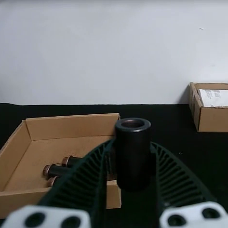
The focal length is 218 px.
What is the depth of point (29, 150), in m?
0.353
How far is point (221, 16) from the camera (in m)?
0.397
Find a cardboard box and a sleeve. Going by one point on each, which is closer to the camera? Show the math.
Cardboard box: pixel (70, 126), depth ~ 36.7 cm
Sleeve: pixel (133, 136), depth ~ 11.3 cm
Compare the depths: 11.3 < 36.7
Closer to the camera: sleeve
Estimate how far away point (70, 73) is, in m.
0.448
